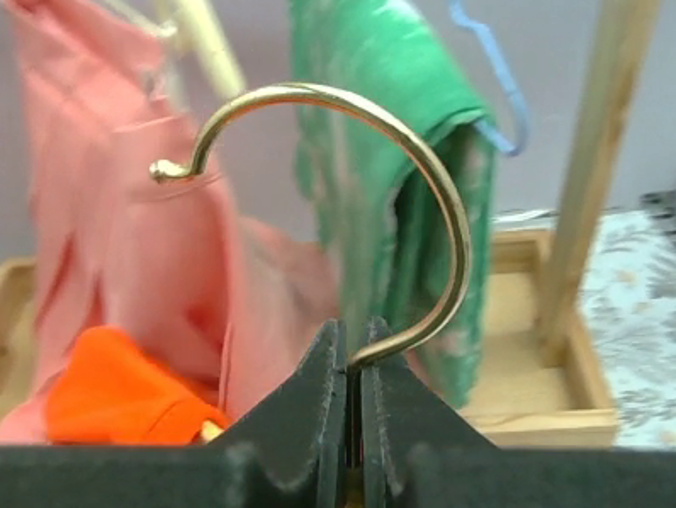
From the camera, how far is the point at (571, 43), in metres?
Around 0.658 metres.
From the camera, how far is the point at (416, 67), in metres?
Around 0.341 metres.
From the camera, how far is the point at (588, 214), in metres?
Around 0.490 metres.
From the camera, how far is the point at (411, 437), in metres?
Around 0.082 metres.
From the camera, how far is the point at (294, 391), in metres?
Around 0.100 metres.
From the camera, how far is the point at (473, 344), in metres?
Around 0.447 metres.
